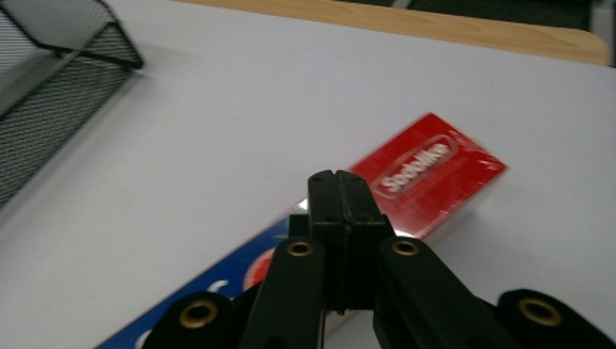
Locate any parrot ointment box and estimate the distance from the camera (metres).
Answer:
Not found
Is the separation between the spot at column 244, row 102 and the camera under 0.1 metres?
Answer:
No
